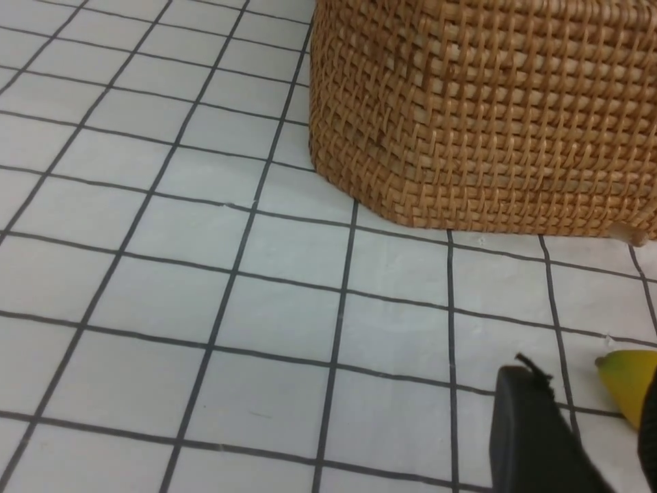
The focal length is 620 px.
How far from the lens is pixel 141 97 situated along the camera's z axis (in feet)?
1.112

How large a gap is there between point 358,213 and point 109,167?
119 mm

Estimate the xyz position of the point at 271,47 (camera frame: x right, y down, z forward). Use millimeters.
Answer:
(-36, -127, 398)

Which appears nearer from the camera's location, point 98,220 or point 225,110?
point 98,220

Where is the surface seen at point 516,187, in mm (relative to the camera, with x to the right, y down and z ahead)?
(85, -27, 279)

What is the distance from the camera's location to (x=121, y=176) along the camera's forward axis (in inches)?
11.51

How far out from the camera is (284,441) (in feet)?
0.687

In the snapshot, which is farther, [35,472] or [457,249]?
[457,249]

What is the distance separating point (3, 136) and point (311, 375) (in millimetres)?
192

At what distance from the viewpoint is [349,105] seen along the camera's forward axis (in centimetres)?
27.6

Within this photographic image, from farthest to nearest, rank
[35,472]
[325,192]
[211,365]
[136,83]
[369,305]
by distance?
[136,83] → [325,192] → [369,305] → [211,365] → [35,472]

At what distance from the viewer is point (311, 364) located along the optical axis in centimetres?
23.2

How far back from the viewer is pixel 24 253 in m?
0.252

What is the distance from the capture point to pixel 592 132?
0.260 metres

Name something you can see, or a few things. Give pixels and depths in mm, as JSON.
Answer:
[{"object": "banana", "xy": [627, 383], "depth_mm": 224}]

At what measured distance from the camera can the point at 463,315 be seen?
10.24 inches

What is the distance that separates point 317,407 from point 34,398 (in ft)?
0.309

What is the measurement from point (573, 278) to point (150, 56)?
0.266 m
